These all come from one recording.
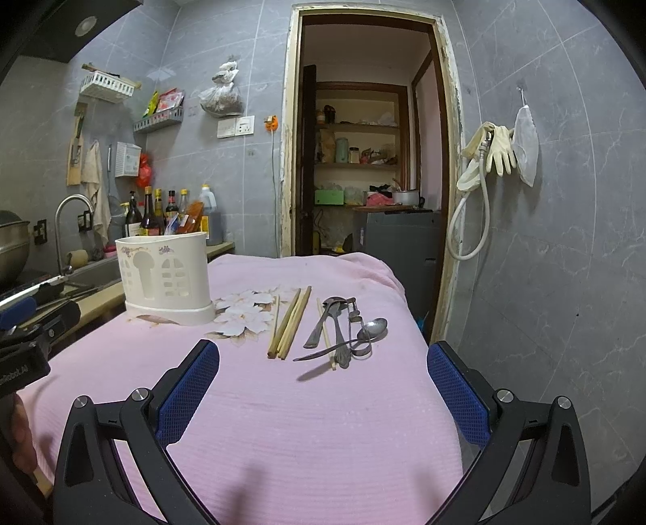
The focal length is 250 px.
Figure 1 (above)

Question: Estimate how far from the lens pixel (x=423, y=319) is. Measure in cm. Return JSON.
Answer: {"value_cm": 133.3}

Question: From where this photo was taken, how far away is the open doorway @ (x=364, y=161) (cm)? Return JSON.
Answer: {"value_cm": 208.0}

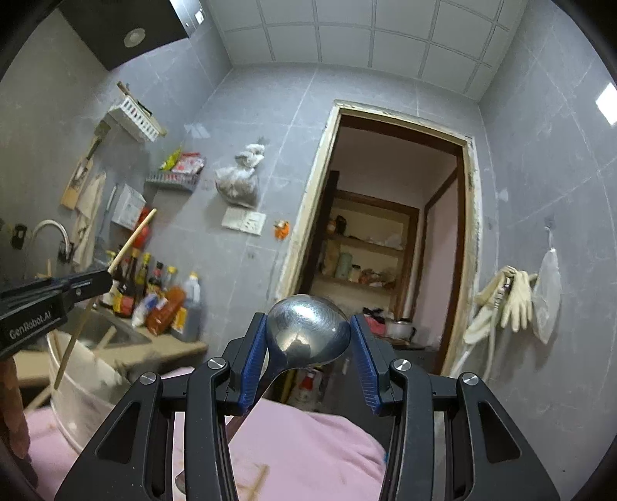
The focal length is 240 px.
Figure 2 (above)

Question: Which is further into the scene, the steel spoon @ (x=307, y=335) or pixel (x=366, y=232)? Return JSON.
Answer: {"value": "pixel (x=366, y=232)"}

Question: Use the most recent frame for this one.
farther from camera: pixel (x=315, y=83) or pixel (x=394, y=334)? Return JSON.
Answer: {"value": "pixel (x=394, y=334)"}

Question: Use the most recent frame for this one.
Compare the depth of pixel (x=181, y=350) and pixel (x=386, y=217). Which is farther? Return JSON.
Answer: {"value": "pixel (x=386, y=217)"}

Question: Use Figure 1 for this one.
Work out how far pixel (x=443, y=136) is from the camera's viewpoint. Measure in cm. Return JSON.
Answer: {"value_cm": 92.4}

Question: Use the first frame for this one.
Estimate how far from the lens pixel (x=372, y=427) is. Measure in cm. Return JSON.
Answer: {"value_cm": 16.8}

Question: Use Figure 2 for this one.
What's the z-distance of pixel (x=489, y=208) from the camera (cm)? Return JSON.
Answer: {"value_cm": 80.5}

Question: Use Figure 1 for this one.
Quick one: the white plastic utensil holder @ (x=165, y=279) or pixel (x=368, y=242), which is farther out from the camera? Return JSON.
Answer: {"value": "pixel (x=368, y=242)"}

